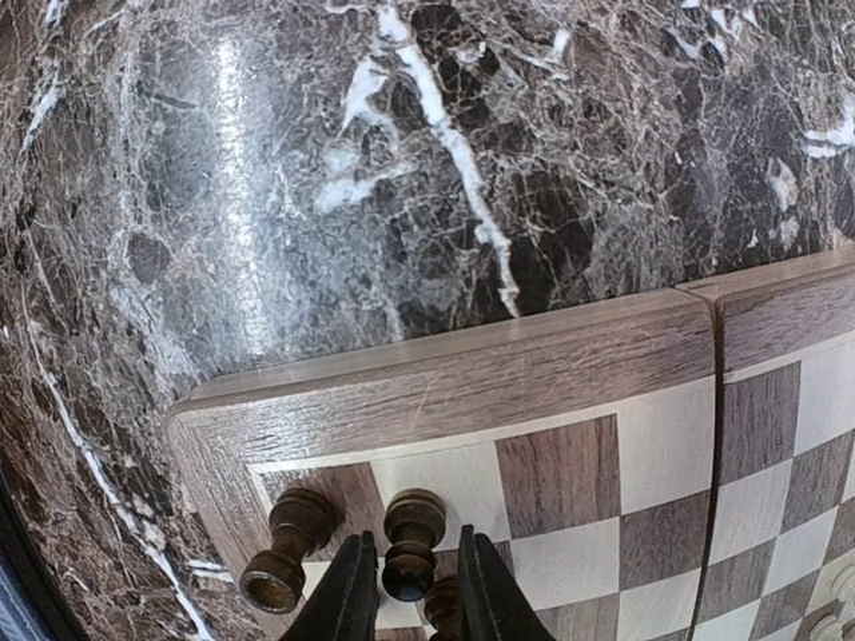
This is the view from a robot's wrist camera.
In the gripper's forward direction, the gap from the tips to the wooden chessboard at column 441, row 374 measures two centimetres.
Aligning the claw with the wooden chessboard at column 441, row 374 in the gripper's frame takes one centimetre right and three centimetres up.
The image puts the dark pawn at column 412, row 532 at a depth of ten centimetres.
